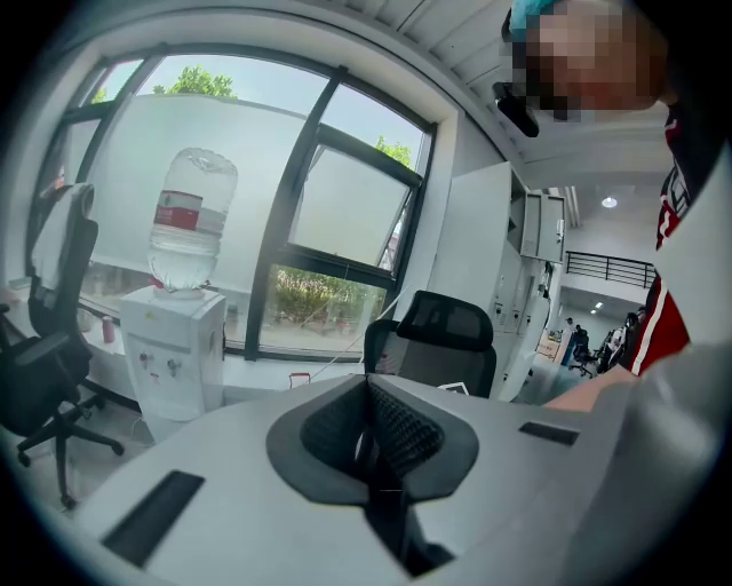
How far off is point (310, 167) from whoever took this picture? 40.4 inches
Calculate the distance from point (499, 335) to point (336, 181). 59.2 inches
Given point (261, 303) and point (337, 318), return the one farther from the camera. point (337, 318)
